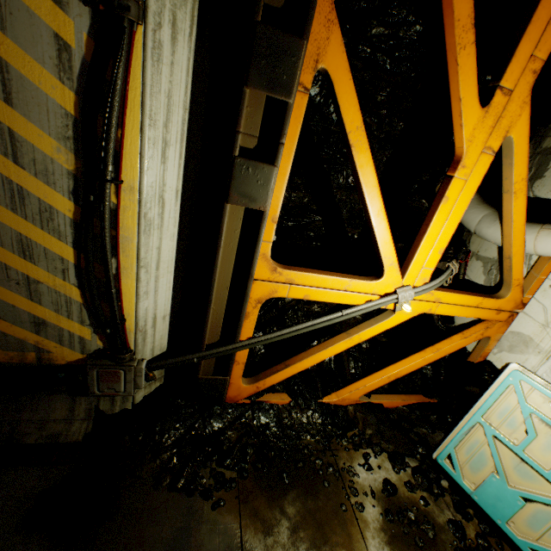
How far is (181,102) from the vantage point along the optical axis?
263 centimetres

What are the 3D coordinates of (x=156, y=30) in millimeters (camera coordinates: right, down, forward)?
(-958, -1967, 2213)

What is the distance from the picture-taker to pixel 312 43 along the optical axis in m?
2.43

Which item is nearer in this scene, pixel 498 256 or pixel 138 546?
pixel 138 546

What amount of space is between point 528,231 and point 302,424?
447cm

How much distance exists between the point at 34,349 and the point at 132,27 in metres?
3.51

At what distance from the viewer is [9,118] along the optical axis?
227cm

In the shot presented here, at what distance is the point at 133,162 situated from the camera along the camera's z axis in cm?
257

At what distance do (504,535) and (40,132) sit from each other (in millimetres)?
7180

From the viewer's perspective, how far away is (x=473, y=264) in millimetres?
5594

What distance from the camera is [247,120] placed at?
2721 millimetres

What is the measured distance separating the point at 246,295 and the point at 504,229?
3.79m

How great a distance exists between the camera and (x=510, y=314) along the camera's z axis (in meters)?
4.66

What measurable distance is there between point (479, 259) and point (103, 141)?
6.42 m

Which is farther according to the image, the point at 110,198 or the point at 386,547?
the point at 386,547

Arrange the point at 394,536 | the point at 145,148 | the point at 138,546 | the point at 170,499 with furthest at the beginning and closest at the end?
the point at 394,536
the point at 170,499
the point at 138,546
the point at 145,148

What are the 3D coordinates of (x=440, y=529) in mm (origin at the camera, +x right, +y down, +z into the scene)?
(2195, 3376, 3668)

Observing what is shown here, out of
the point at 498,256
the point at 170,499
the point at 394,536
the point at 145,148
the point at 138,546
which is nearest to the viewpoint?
the point at 145,148

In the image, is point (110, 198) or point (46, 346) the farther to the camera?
point (46, 346)

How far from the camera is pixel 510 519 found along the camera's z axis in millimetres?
3637

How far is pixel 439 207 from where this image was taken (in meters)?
3.44

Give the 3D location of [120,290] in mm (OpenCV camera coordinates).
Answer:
(-1746, 169, 3096)

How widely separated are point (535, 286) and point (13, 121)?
6887 millimetres
